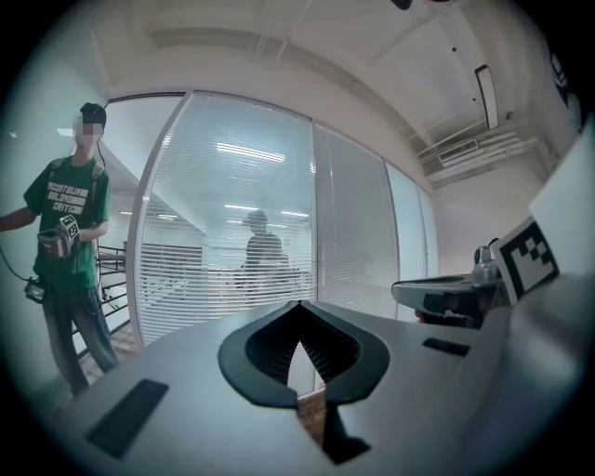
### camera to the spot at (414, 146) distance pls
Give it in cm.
213.6 cm

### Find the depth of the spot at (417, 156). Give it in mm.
2172 mm

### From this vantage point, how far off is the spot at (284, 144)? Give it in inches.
33.0 in

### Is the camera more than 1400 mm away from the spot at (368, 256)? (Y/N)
N

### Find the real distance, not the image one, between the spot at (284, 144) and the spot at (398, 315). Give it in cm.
188.6 cm

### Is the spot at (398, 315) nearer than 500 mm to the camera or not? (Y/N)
N

